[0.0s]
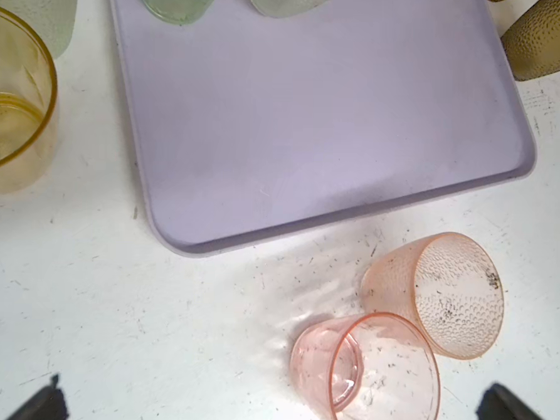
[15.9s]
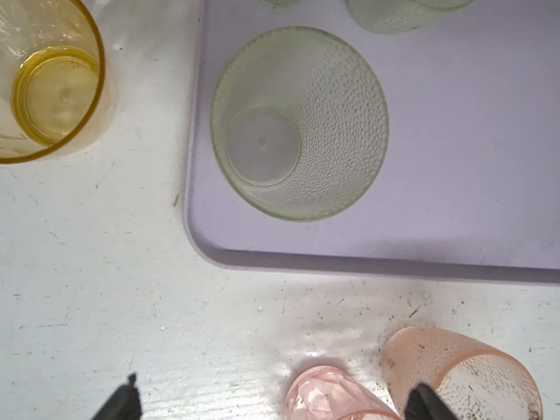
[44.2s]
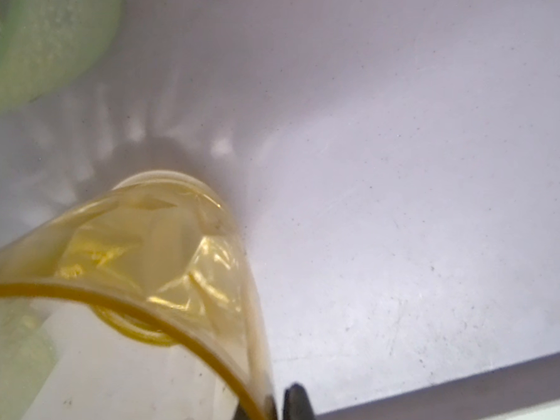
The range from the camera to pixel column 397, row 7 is 13.9 centimetres.
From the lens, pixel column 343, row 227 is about 16.1 centimetres away.
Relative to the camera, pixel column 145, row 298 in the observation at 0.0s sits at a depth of 28.5 centimetres.
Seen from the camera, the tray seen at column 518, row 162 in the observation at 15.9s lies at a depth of 32.9 centimetres.
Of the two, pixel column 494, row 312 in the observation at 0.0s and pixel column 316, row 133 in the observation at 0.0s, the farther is pixel column 316, row 133 in the observation at 0.0s.
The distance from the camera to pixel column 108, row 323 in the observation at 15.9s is 28.3 centimetres.
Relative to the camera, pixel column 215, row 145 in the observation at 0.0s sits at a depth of 31.6 centimetres.
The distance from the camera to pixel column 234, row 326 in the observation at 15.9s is 29.8 centimetres.
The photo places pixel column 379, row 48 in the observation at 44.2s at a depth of 14.3 centimetres.
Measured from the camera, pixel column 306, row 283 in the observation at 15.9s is 30.7 centimetres away.
